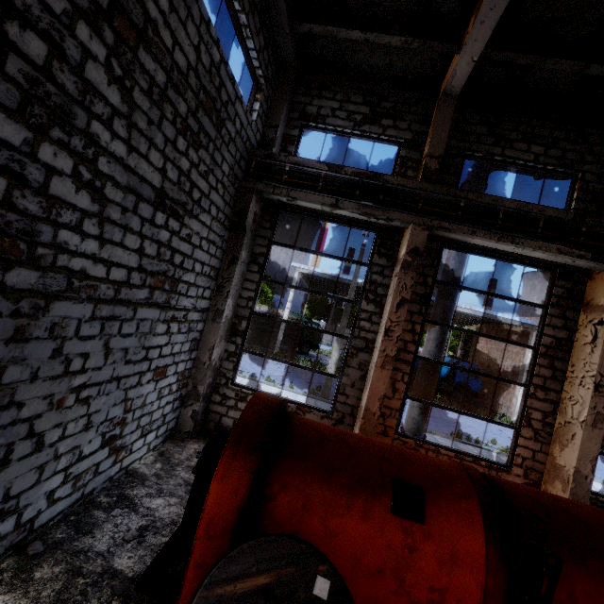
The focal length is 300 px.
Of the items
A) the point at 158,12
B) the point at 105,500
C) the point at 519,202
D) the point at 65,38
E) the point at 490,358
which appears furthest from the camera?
the point at 490,358

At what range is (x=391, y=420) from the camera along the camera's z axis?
7.77 meters

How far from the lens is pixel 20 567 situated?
11.8 feet

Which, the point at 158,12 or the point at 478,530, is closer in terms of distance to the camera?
the point at 478,530

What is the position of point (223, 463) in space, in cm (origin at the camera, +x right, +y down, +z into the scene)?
(-96, 198, 370)

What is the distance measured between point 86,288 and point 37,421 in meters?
1.69

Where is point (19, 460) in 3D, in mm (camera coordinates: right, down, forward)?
(-3311, 1851, 3537)

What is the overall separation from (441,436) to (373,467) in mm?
13472

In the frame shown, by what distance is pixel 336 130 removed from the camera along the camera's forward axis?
852 centimetres

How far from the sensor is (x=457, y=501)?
12.5ft

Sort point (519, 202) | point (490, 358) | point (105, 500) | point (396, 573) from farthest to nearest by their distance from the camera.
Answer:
point (490, 358), point (519, 202), point (105, 500), point (396, 573)

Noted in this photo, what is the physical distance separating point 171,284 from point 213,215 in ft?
6.24

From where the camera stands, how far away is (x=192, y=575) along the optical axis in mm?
3473

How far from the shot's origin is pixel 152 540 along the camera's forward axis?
4457 millimetres

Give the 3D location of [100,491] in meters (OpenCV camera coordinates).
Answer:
(-3.42, 3.22, 5.13)

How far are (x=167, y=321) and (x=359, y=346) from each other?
470cm

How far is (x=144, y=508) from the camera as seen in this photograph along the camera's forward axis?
502 centimetres

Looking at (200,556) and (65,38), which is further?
(200,556)

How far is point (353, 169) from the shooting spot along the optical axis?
24.0ft

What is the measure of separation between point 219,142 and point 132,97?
2437 millimetres

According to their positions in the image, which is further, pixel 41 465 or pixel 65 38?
pixel 41 465

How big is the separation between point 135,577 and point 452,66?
441 inches

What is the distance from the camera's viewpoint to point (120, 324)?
15.2ft
